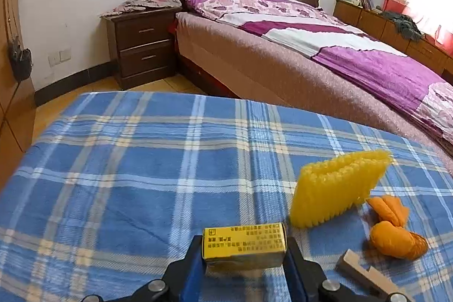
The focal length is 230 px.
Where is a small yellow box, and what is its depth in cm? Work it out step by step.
Location: (250, 247)
Endpoints: (202, 250), (286, 244)
Span in pixels = sqrt((286 - 202)**2 + (250 - 244)**2) = 84 px
Physical span ~ 4.0 cm
Depth = focal length * physical span / span in pixels = 230 * 4.0 / 84 = 11.0 cm
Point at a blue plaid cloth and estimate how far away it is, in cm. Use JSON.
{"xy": [109, 198], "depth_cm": 15.4}
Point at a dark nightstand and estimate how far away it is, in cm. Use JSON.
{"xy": [140, 41], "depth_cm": 112.1}
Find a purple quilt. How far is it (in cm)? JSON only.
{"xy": [400, 81], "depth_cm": 61.0}
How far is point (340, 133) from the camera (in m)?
0.261
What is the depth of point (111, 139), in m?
0.193
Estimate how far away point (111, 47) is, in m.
1.156
